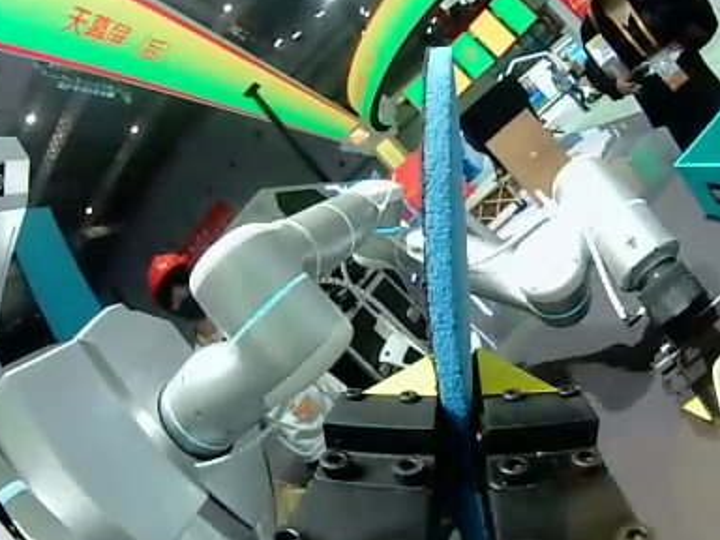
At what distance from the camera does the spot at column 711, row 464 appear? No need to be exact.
It's roughly 0.28 metres from the lens.

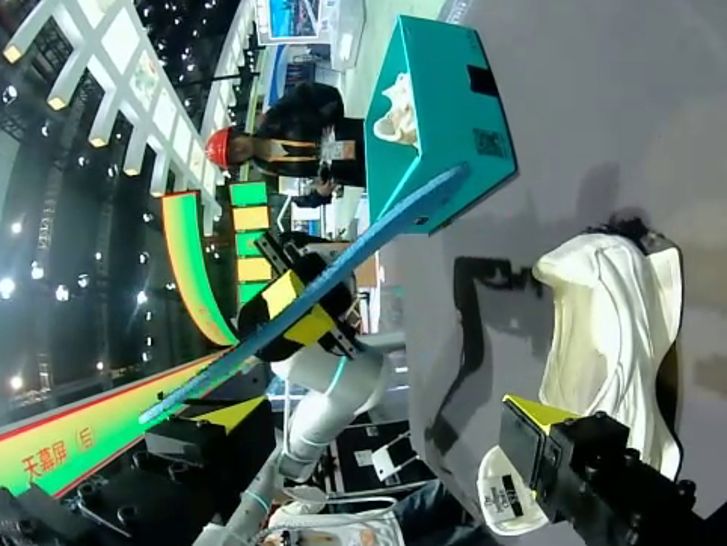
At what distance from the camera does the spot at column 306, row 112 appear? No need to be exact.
It's roughly 1.41 metres from the lens.

